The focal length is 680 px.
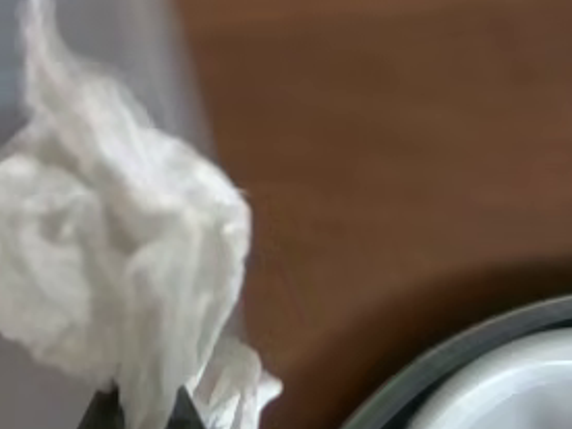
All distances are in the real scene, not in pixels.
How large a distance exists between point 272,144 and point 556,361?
0.15 m

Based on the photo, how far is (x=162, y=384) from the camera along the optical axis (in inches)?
3.30

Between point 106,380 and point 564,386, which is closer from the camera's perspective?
point 106,380

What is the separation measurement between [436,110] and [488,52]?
0.04 meters

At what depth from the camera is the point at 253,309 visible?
0.981ft

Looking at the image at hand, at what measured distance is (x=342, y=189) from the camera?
1.053ft

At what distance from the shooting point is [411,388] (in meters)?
0.29

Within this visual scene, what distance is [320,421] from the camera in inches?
11.49

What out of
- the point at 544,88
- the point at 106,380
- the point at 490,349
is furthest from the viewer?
the point at 544,88

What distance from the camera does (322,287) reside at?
12.10 inches

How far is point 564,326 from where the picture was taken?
304 millimetres

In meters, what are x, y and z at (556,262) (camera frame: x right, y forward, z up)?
(0.117, 0.330, -0.020)

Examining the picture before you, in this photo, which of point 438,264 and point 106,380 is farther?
point 438,264

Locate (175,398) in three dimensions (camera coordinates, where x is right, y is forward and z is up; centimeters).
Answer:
(-1.4, 8.2, -2.2)

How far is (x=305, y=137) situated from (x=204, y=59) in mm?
63

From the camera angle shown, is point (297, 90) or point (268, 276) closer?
point (268, 276)

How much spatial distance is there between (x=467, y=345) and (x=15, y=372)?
0.19m

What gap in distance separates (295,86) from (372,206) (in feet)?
0.22

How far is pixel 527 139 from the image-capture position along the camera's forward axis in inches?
13.56

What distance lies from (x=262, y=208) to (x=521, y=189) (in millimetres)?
120

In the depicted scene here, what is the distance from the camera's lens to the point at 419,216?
0.32 meters

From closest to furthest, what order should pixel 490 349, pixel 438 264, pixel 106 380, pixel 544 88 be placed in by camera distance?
pixel 106 380 → pixel 490 349 → pixel 438 264 → pixel 544 88

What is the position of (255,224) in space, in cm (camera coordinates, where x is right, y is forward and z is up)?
(-1.5, 30.9, -0.5)
